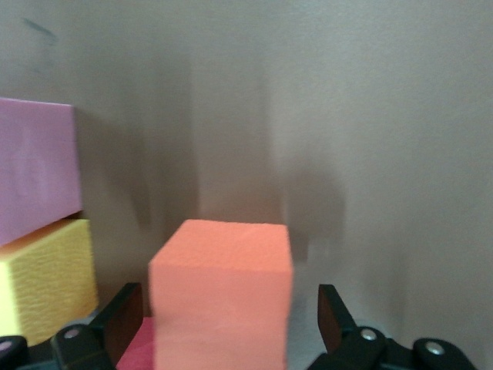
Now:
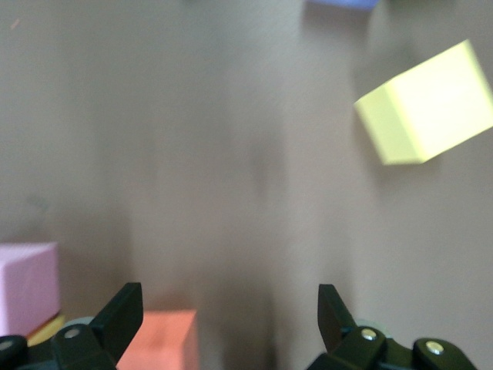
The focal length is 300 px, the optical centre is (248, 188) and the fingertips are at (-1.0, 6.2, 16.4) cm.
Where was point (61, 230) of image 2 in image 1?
[78, 81]
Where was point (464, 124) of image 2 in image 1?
out of view
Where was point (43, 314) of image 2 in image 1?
[54, 213]
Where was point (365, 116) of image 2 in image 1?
out of view
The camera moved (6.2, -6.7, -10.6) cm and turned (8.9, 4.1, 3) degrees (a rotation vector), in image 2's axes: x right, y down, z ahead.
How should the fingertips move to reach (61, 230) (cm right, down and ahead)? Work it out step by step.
Match in image 1: (78, 81)
Lens distortion: small
Without the rotation = (78, 81) rotated by (-8.9, -4.1, -3) degrees = (52, 137)
Parallax in y = 137 − 230 = -93 px
Pixels from centre = 137 − 188 = -51 px
Depth = (focal length × move down − pixels from centre × move ahead) ÷ parallax = (300 × (-6.7) − (-51) × (-10.6)) ÷ (-93) = (-2010 − 540.6) ÷ (-93) = -2550.6 ÷ (-93) = 27.4 cm
Right of the camera ≈ -17.4 cm
Down from the camera ≈ 3.9 cm
Offset = (right, down, depth) − fingertips = (-17.4, 3.9, 27.4) − (-1.0, 6.2, 16.4) = (-16.4, -2.3, 11.0) cm
Would closing now pinch that exact spot? no
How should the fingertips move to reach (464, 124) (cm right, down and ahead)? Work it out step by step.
Match in image 1: out of view, so can't triangulate
Estimated depth ≈ 20.8 cm
Right of the camera ≈ 15.2 cm
Down from the camera ≈ -4.5 cm
Offset = (right, down, depth) − fingertips = (15.2, -4.5, 20.8) − (-1.0, 6.2, 16.4) = (16.2, -10.7, 4.4) cm
Would closing now pinch that exact spot? no
